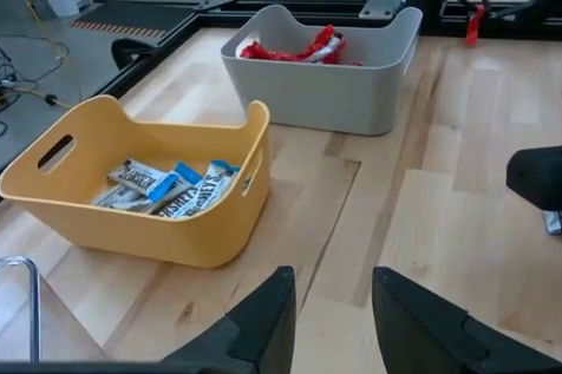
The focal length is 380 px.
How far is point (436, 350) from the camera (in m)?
0.07
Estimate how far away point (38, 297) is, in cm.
19.3
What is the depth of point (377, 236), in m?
0.32
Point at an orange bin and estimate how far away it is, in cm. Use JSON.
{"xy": [53, 178], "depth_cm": 34.6}
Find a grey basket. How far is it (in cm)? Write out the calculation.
Position in the image: (334, 98)
Opposite edges: (226, 68), (405, 71)
Span in the image = sqrt((405 - 226)**2 + (71 - 68)**2) = 179 px
Actual span ~ 18.1 cm
Distance from the camera = focal length * actual span / span in the image = 380 * 18.1 / 179 = 38.4 cm
